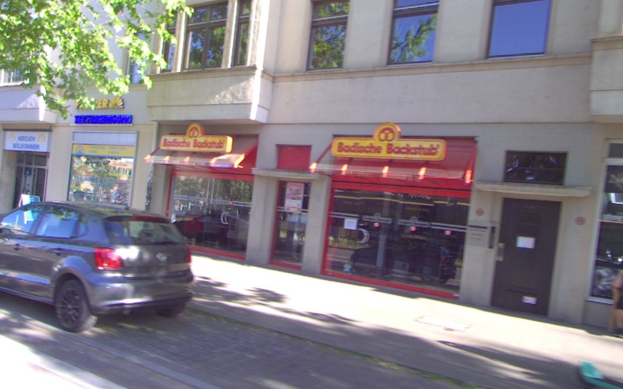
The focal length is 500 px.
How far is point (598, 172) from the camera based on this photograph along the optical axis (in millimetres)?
9290

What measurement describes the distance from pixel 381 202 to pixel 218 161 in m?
7.83

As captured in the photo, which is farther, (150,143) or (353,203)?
(353,203)

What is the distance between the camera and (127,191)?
1611 cm

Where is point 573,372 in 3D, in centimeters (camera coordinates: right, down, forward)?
(327, 213, 608)

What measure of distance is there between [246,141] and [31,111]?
31.6 feet

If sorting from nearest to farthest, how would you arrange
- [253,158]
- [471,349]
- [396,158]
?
1. [471,349]
2. [396,158]
3. [253,158]

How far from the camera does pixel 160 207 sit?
605 inches

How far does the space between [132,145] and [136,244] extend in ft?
36.5

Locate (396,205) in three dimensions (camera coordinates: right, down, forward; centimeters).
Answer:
(325, 43, 1904)

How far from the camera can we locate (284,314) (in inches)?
305

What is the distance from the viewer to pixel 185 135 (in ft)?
49.7

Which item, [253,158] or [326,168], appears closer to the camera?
[326,168]

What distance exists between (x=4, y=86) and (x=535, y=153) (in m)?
19.3

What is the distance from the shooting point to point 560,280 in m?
9.52

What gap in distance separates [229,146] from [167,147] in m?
2.28

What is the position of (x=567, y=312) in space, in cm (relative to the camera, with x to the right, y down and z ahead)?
(482, 214, 925)

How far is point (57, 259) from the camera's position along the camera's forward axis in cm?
579

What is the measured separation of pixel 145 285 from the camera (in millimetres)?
5756

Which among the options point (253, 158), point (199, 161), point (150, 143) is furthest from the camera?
point (150, 143)

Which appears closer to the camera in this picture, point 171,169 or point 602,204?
point 602,204

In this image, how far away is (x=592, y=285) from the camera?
9.28 m

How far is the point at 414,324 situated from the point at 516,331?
1726 millimetres
